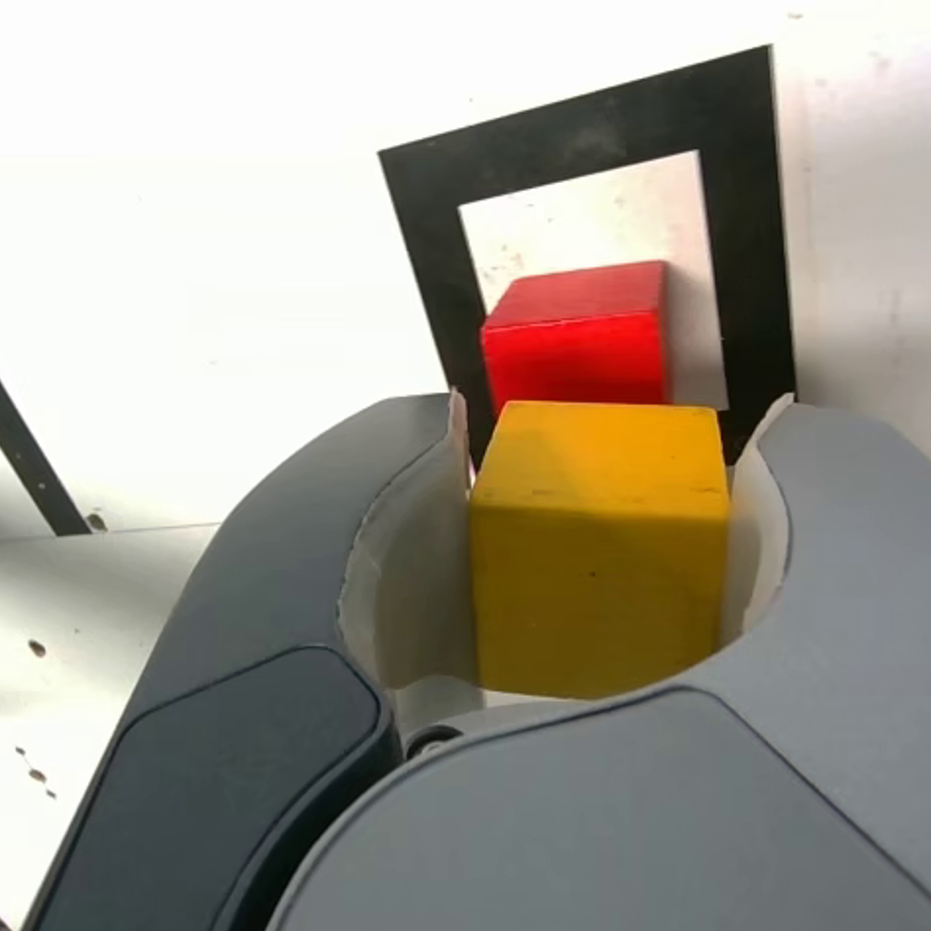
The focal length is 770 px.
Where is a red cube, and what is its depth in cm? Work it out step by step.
Pixel: (568, 334)
Opposite edges: (482, 343), (662, 332)
Apparent size = sqrt((662 - 482)**2 + (343 - 332)**2) = 180 px
Actual size ~ 4.1 cm
Distance = focal length * actual size / apparent size = 770 * 4.1 / 180 = 17.5 cm
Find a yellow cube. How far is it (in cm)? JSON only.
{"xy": [598, 501], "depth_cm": 11.7}
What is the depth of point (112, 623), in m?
0.340
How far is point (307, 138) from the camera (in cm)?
20.5
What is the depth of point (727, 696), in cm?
6.2
